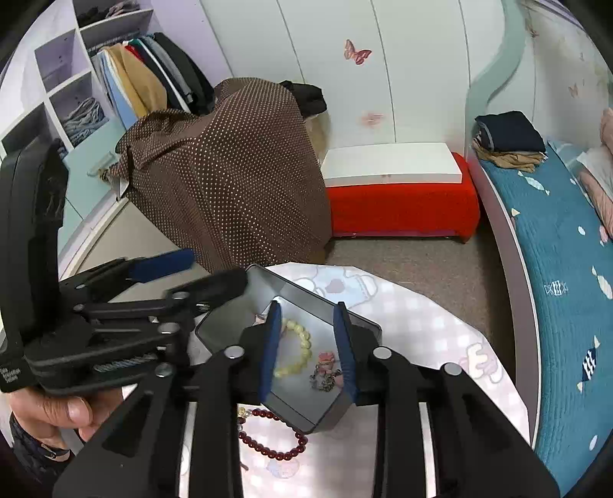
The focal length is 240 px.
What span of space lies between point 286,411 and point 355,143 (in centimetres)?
122.2

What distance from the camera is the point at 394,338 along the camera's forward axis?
20.5 cm

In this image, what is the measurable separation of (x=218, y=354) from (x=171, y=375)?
20 millimetres

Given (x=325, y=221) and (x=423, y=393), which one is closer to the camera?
(x=423, y=393)

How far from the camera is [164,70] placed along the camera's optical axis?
671mm

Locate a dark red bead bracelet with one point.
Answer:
(271, 440)

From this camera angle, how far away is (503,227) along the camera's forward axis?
60.0 cm

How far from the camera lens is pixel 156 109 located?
0.690 m

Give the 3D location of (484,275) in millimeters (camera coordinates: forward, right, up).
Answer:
(852, 815, -118)

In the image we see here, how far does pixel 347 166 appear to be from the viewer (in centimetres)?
101.0

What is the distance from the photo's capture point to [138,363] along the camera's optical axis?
2.68 inches

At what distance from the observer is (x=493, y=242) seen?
3.042 ft

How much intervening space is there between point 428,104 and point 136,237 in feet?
4.439

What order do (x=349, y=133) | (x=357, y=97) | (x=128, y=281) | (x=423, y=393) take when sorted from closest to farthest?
1. (x=423, y=393)
2. (x=128, y=281)
3. (x=357, y=97)
4. (x=349, y=133)

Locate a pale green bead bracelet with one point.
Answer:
(297,351)

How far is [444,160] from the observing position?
853 mm

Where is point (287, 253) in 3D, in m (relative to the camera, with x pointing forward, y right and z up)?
(0.736, -0.058, -0.013)

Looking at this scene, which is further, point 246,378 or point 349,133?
point 349,133

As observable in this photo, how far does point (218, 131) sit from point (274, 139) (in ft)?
0.659

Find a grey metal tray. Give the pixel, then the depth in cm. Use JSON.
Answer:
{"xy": [322, 333], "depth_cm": 23.1}
